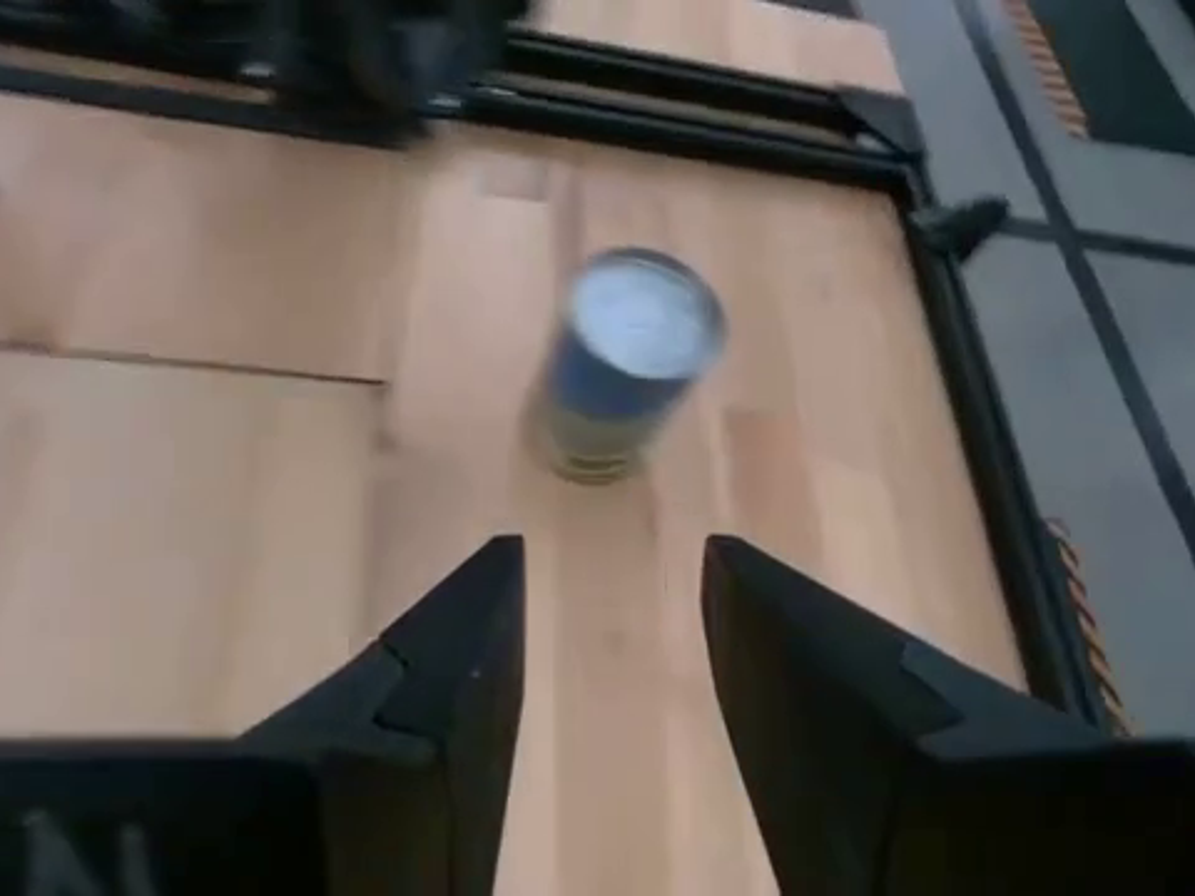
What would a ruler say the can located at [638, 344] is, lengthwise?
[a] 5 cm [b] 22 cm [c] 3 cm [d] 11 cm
d
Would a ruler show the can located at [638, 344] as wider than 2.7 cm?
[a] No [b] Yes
b
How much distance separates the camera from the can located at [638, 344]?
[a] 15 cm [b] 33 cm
b
